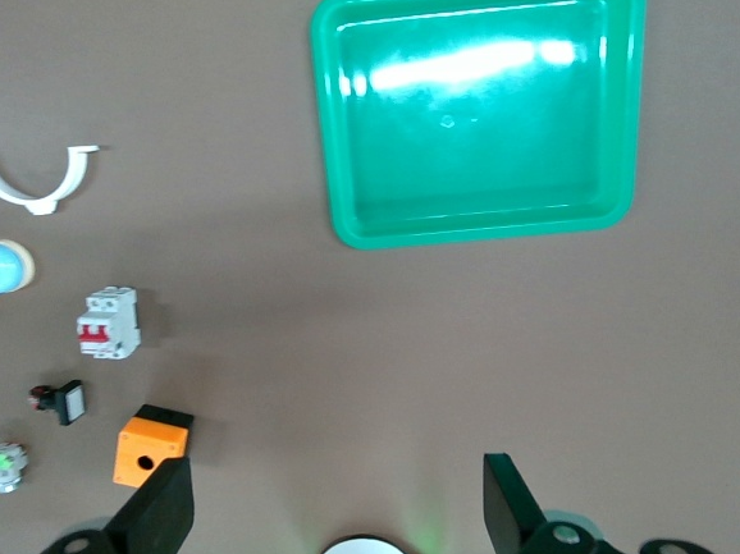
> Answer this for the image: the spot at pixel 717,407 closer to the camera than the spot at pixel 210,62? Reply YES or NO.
NO
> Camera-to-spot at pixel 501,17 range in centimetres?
51.5 cm
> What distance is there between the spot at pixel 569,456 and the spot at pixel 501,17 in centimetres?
55.4 cm
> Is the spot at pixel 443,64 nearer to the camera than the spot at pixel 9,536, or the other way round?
The spot at pixel 443,64
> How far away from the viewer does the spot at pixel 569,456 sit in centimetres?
66.9 cm
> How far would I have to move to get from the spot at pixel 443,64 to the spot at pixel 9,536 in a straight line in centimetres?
88.8 cm
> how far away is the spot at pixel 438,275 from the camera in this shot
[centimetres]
59.7 cm
